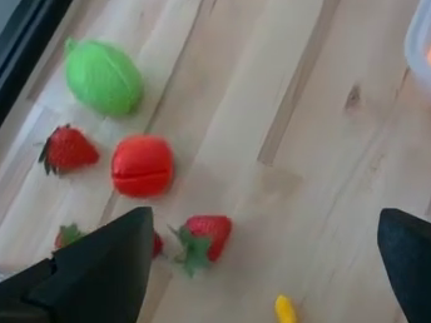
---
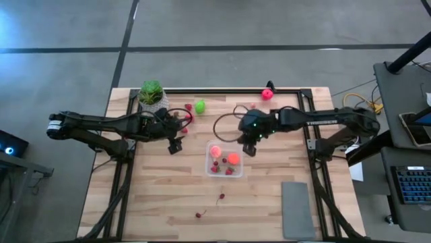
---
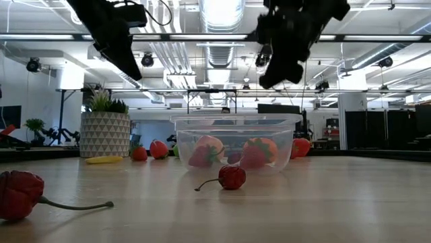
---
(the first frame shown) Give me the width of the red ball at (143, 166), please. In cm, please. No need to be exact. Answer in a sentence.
To fit around the red ball at (143, 166), the fingers should spread 4 centimeters.

